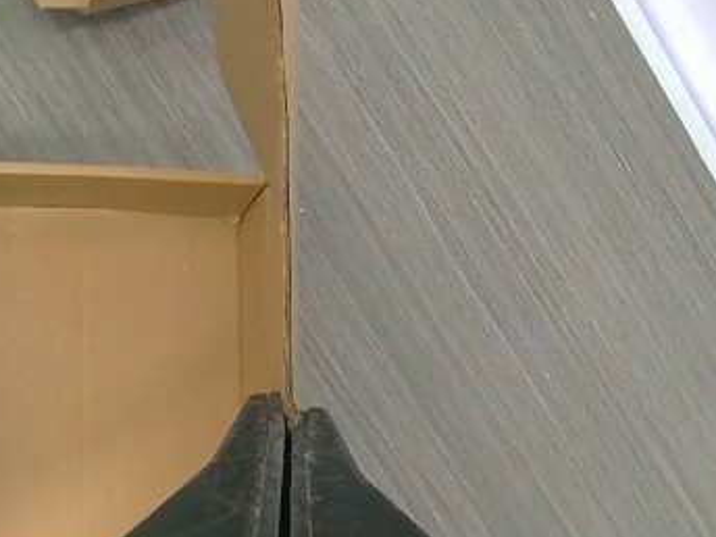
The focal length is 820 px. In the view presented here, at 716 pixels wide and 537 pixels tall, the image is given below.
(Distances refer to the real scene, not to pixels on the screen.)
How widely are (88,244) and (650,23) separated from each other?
0.398 m

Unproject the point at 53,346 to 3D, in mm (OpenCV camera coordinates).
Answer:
(-149, 38, 388)

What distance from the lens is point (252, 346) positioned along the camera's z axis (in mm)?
413

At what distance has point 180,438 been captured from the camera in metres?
0.405

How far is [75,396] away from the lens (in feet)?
1.274

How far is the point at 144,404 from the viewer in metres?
0.401

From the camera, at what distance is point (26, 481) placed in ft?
1.227

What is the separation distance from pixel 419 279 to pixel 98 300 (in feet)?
0.590

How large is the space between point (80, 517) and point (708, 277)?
41.7 cm

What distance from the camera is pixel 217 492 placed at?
0.312 feet

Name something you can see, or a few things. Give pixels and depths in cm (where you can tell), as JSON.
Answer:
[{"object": "tray", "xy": [50, 363], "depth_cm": 38.7}, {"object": "thin lid panel", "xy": [252, 50]}]

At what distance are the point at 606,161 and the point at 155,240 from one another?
0.958 feet

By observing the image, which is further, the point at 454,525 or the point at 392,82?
the point at 392,82

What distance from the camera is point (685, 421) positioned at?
20.62 inches

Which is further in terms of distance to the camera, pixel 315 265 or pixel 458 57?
pixel 458 57

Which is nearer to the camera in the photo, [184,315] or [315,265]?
[184,315]

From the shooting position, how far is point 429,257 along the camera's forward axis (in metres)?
0.477

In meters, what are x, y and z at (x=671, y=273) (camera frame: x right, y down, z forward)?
(0.201, 0.004, 0.538)
